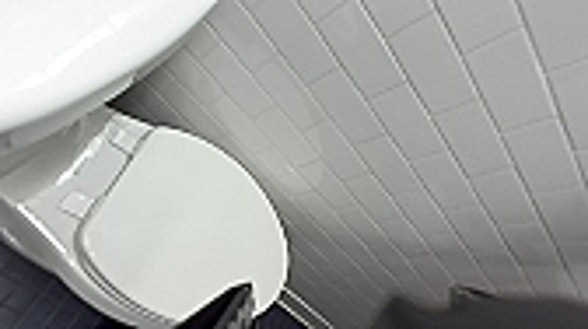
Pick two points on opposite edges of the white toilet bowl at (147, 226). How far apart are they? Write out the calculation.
True size ≈ 36.0 cm
Endpoints: (91, 303), (207, 145)
Apparent size = sqrt((207 - 91)^2 + (303 - 145)^2) = 196 px
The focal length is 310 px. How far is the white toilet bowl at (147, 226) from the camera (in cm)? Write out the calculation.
Depth = focal length * true size / apparent size = 310 * 36.0 / 196 = 56.9 cm
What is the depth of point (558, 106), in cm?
40.9
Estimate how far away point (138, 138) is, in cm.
61.6
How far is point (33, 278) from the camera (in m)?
0.79
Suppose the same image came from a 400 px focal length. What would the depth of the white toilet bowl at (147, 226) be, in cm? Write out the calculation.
Depth = focal length * true size / apparent size = 400 * 36.0 / 196 = 73.5 cm
